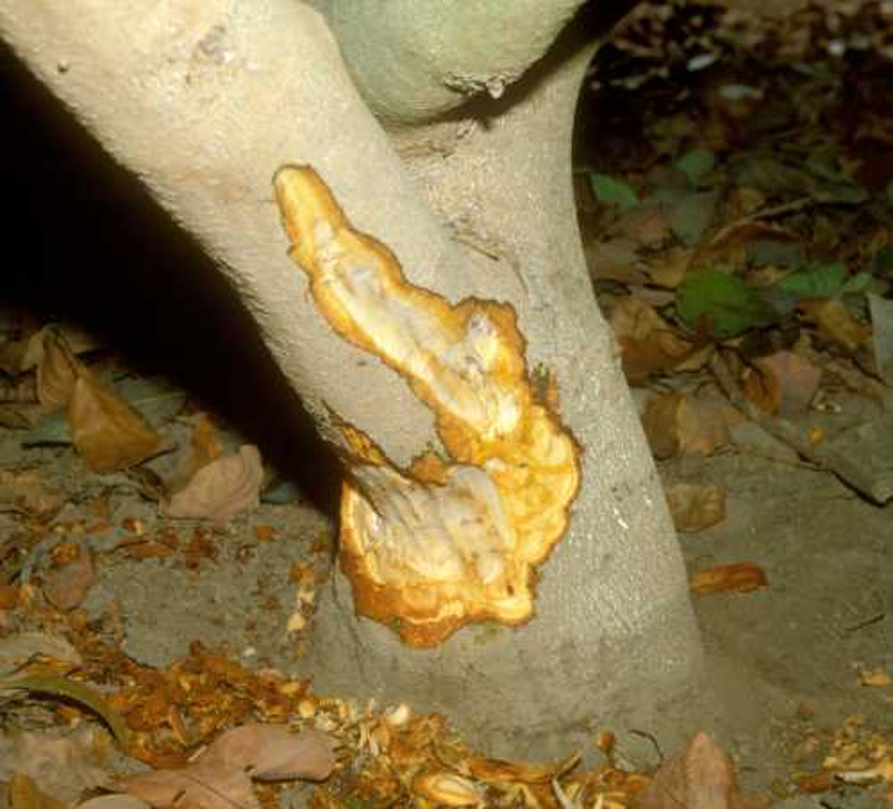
the green leaf at (x=720, y=304) physical width (inches) = 1.8
more distant: the dry brown leaf at (x=274, y=752) or the green leaf at (x=720, y=304) = green leaf
